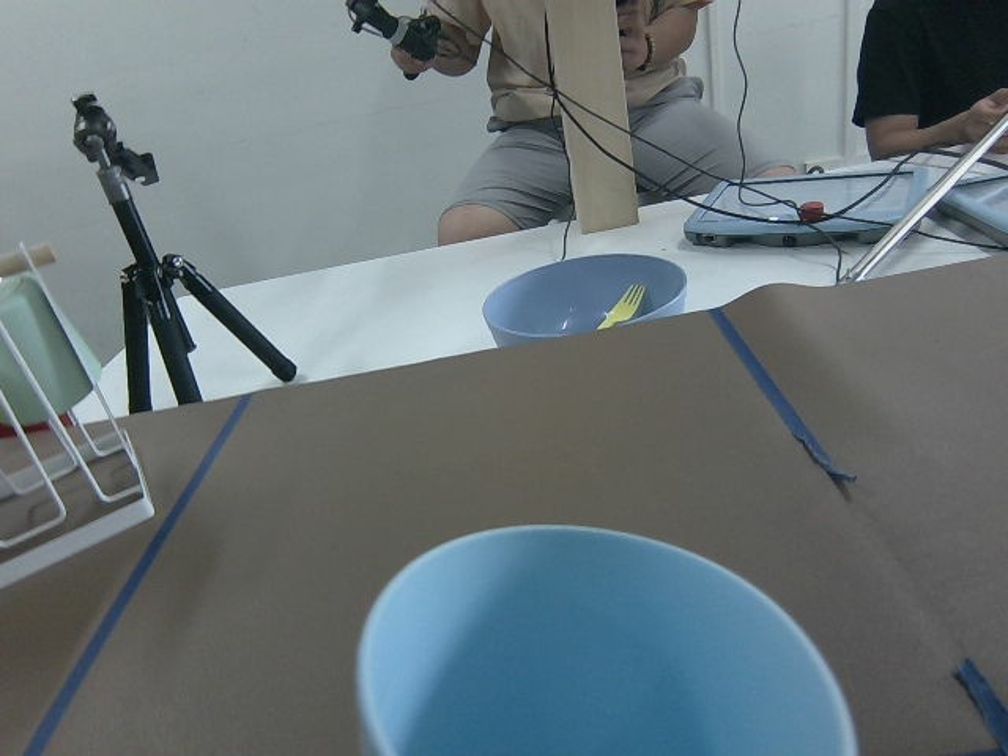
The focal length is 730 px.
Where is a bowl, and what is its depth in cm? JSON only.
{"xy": [564, 298], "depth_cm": 77.4}
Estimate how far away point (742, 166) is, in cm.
128.6
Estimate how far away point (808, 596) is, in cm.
32.4
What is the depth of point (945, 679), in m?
0.28
